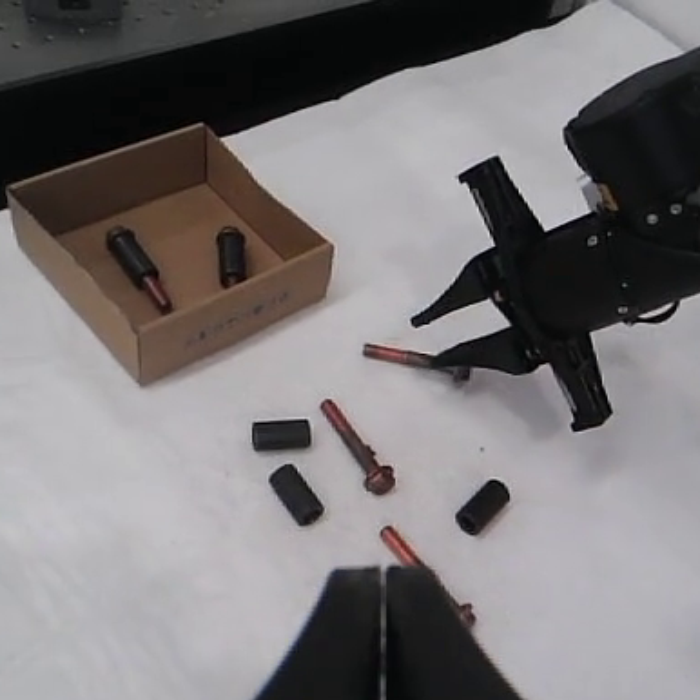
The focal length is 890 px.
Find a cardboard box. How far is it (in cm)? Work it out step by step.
Position in the image: (176, 189)
Endpoints: (60, 293), (270, 196)
Span in pixels = sqrt((270 - 60)**2 + (293 - 196)**2) = 231 px
Actual span ~ 15.2 cm
Depth = focal length * actual span / span in pixels = 890 * 15.2 / 231 = 58.6 cm
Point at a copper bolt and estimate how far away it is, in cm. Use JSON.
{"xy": [390, 535], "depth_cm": 50.0}
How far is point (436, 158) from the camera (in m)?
0.725
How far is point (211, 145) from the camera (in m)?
0.627
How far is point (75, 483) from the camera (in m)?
0.493
